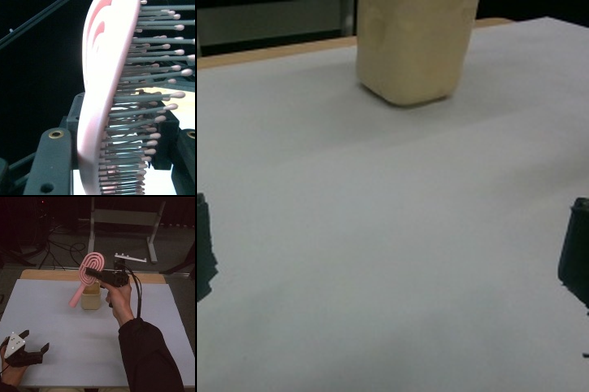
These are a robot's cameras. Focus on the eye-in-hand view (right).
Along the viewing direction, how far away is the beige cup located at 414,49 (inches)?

It's 11.4 inches away.

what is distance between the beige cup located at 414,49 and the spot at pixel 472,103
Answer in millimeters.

Looks like 89 millimeters.

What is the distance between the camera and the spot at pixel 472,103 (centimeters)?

Around 35.0 centimeters.

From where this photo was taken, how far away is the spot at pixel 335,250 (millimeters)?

That's 190 millimeters.

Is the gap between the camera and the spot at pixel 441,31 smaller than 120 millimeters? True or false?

False.

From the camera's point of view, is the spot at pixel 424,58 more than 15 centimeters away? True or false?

True.

